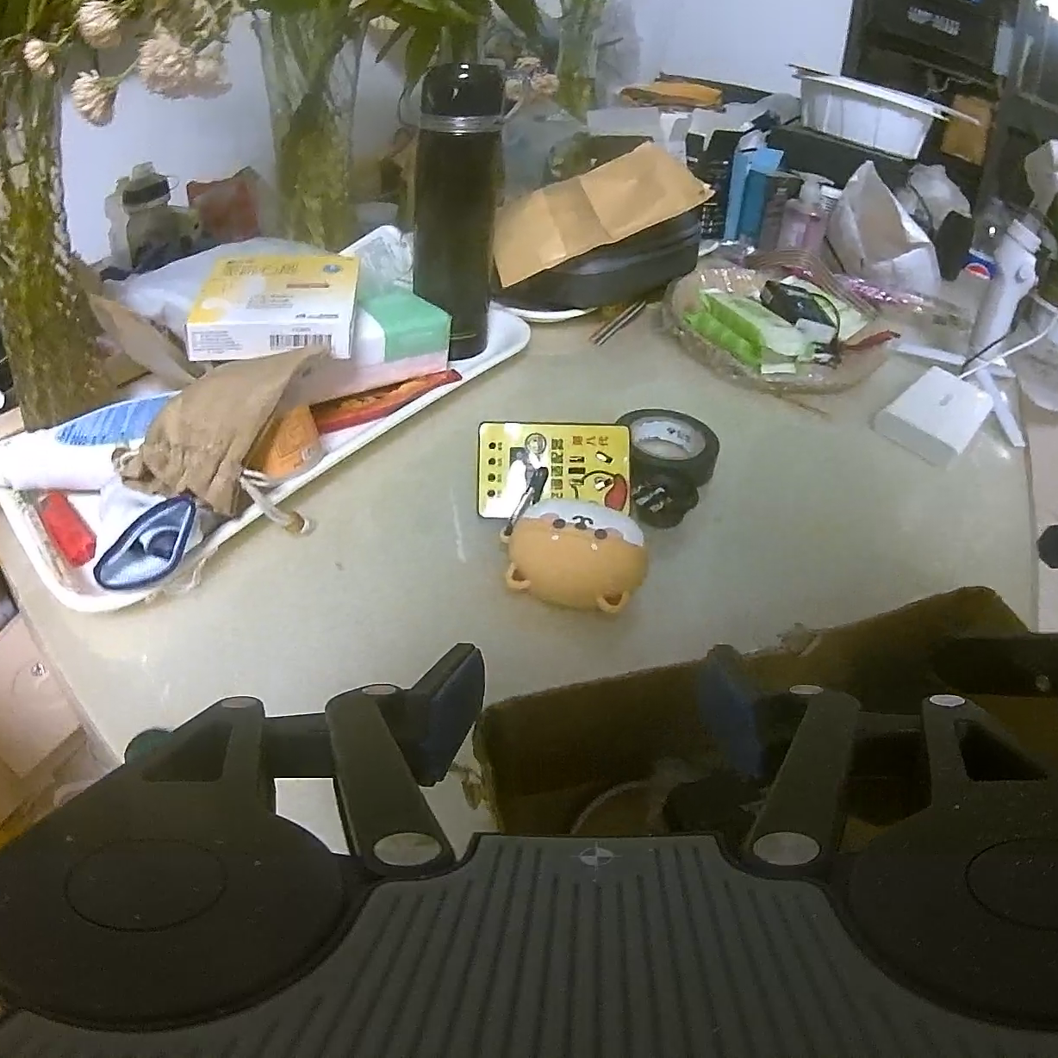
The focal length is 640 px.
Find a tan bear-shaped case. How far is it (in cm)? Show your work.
Position in the image: (577, 561)
Opposite edges: (508, 544), (646, 565)
Span in pixels = sqrt((646 - 508)^2 + (565 - 544)^2) = 140 px
Real span: about 6.9 cm
Distance = focal length * real span / span in pixels = 640 * 6.9 / 140 = 31.5 cm
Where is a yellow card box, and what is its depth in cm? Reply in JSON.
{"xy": [551, 466], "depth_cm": 35.3}
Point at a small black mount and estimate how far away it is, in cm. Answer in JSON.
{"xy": [663, 500], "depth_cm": 37.4}
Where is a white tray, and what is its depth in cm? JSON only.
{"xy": [463, 378], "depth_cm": 45.8}
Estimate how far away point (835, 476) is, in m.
0.448
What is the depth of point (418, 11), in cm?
38.1
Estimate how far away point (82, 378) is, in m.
0.346
